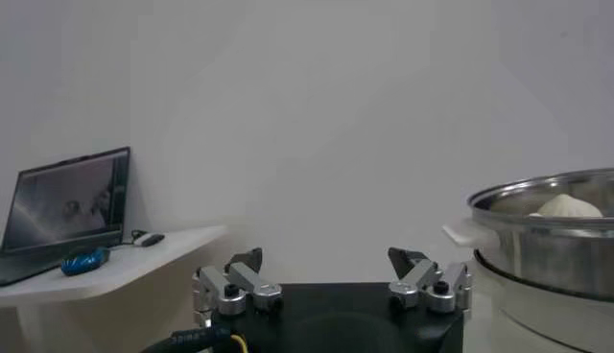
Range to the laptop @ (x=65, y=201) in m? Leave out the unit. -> 0.777
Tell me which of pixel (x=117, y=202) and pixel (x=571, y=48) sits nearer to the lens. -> pixel (x=571, y=48)
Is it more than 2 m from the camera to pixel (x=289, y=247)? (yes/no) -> no
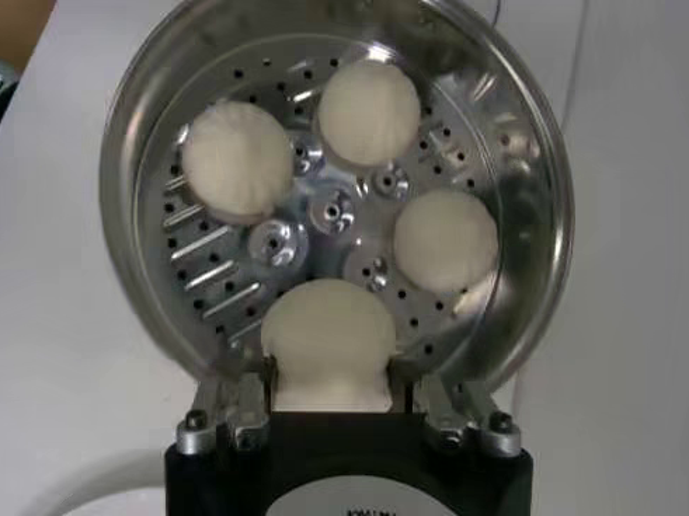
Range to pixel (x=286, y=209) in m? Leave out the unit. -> 0.338
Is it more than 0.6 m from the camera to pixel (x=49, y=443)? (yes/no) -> no
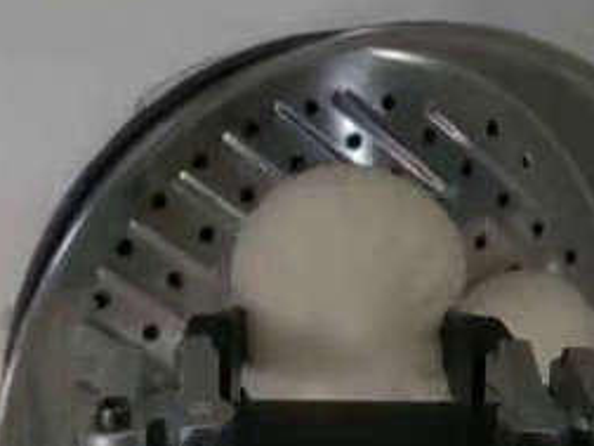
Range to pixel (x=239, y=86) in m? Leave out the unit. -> 0.291
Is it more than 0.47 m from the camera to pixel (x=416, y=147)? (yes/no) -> no
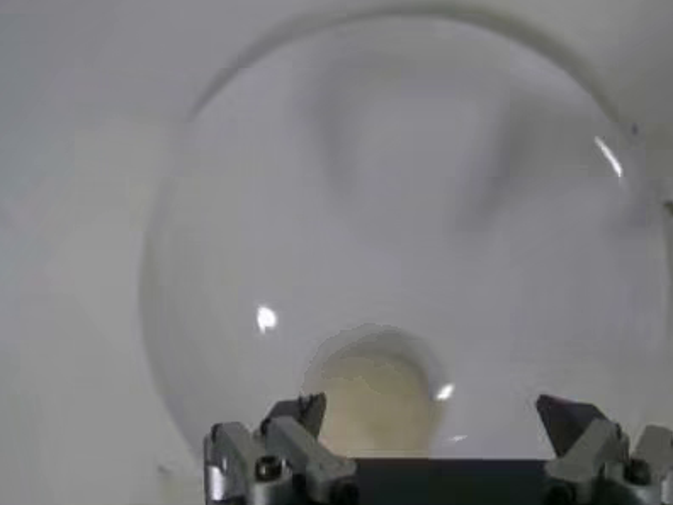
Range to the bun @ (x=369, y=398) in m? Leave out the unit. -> 0.343
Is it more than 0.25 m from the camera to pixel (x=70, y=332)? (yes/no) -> yes
